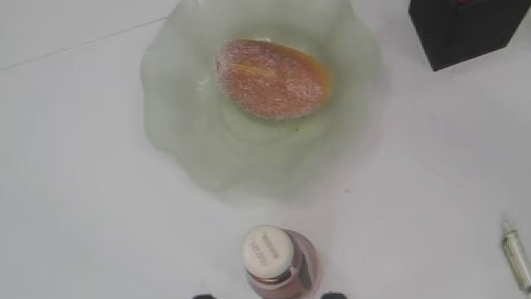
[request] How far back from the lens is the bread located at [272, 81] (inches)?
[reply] 17.8
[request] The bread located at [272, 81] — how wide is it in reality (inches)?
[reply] 2.6
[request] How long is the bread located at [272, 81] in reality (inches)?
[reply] 4.4
